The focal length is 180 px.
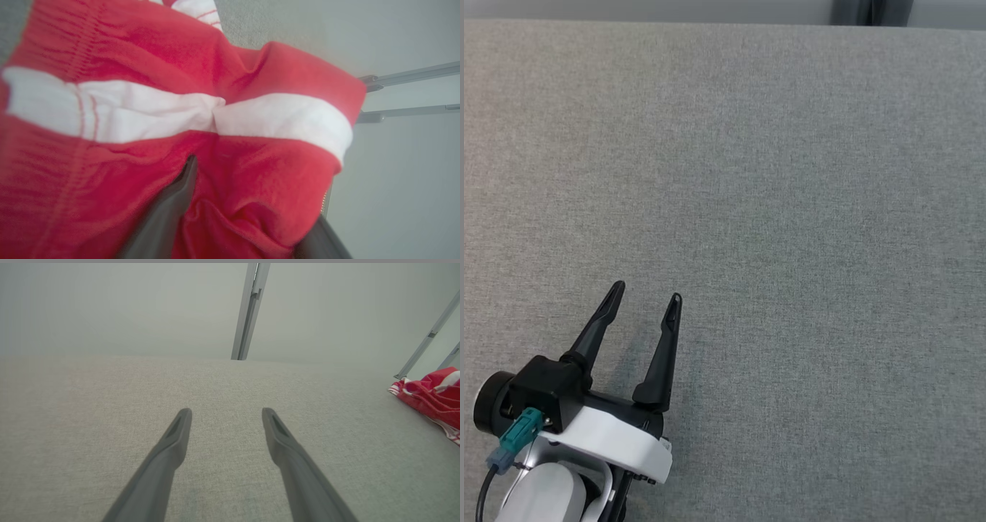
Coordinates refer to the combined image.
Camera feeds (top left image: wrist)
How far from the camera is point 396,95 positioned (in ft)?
1.946

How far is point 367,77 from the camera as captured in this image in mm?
676

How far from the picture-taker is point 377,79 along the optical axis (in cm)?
63.2

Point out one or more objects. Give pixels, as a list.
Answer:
- garment (144, 54)
